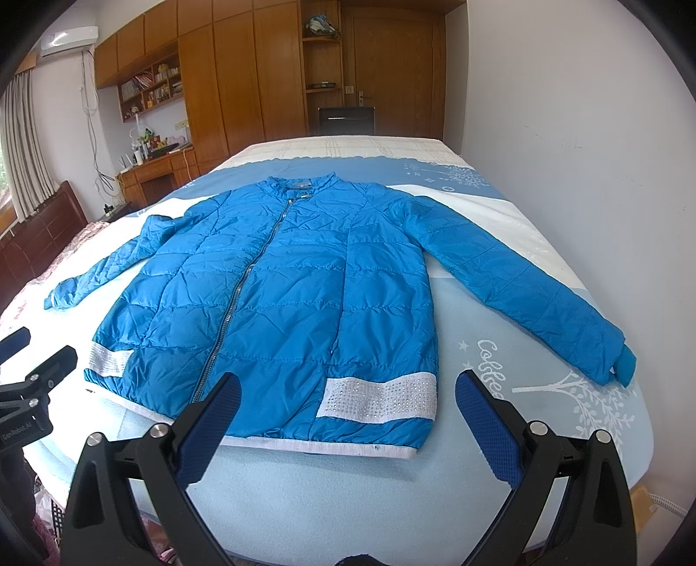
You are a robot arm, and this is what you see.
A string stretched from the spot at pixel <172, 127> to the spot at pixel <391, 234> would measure 323.7 centimeters.
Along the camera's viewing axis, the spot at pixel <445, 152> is 93.4 centimeters out.
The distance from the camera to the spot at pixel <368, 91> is 205.4 centimeters.
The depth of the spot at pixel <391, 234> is 39.3 centimeters.
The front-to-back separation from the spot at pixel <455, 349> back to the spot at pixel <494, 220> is 21.7 centimeters.
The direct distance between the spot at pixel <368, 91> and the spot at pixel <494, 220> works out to 242.1 centimeters.
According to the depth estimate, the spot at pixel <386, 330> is 26.0 centimeters from the camera.
